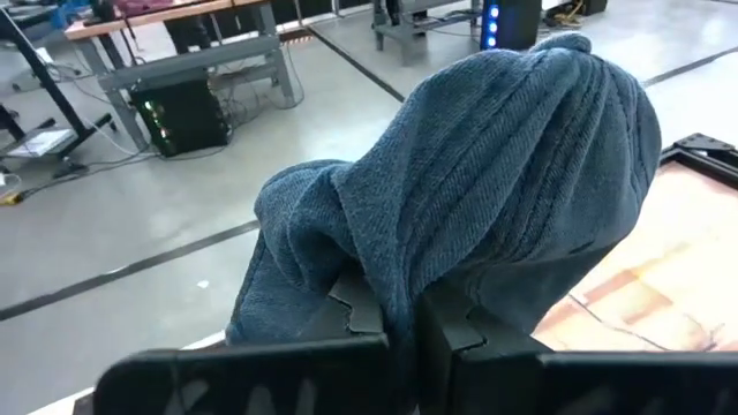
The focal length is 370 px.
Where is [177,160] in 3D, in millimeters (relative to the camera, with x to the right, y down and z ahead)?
(-1298, -333, 2482)

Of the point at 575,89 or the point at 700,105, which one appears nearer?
the point at 575,89

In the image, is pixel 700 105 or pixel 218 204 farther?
pixel 700 105

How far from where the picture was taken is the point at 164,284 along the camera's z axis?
1660 millimetres

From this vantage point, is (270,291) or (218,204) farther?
(218,204)

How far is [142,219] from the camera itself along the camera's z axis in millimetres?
2032

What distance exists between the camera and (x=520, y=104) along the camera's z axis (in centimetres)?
9.0

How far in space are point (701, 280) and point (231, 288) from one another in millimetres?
1550

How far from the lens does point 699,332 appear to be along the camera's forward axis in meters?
0.423

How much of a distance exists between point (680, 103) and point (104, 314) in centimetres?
350.2

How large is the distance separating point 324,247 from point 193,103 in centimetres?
255.7

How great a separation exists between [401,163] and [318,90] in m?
3.242

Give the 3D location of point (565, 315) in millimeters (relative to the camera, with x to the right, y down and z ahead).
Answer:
(239, 129, 457)

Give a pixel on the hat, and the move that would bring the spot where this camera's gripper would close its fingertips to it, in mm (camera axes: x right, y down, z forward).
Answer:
[484, 173], offset (17, -28, -20)

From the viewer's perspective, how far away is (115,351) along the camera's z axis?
4.677ft

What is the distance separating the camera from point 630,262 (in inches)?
20.05

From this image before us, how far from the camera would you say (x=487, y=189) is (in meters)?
0.089

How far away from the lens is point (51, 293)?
1.675 metres
